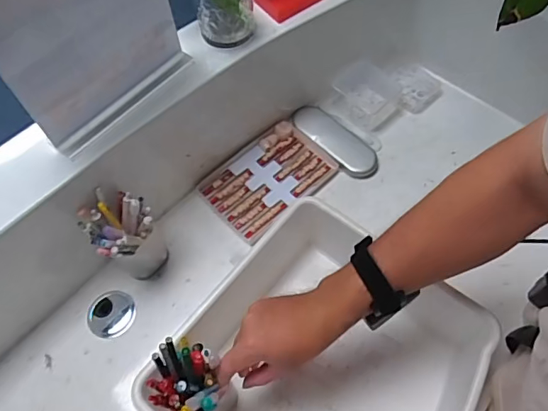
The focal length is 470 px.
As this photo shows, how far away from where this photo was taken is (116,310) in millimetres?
699

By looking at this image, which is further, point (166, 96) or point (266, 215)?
point (266, 215)

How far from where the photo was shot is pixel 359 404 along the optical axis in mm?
608

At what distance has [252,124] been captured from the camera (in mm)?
844

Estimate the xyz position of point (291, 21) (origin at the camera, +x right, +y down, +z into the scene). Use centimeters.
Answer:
(2.6, -27.1, 69.4)

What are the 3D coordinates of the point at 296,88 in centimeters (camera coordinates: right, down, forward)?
(4.1, -20.6, 83.5)

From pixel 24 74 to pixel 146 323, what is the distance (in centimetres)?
36.5

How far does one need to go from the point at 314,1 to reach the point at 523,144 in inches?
16.95

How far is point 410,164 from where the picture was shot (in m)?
0.786

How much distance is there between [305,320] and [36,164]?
14.98 inches

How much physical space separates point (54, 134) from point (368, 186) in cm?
46.7

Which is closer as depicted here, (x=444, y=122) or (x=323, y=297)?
(x=323, y=297)

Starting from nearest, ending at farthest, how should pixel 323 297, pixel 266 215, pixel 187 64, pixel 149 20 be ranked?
pixel 323 297, pixel 149 20, pixel 187 64, pixel 266 215

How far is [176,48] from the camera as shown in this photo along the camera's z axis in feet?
2.121

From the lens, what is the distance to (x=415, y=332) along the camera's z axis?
643mm

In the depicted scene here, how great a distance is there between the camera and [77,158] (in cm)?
58.5

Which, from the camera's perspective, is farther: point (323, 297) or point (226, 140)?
point (226, 140)

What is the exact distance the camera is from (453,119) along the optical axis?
32.81 inches

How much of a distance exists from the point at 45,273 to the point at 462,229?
600 millimetres

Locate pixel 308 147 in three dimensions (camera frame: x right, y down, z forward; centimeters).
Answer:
(5.9, -9.9, 80.8)

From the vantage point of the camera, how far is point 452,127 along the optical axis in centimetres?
82.6

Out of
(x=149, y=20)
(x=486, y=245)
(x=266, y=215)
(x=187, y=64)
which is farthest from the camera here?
(x=266, y=215)

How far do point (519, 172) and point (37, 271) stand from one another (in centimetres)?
66.6
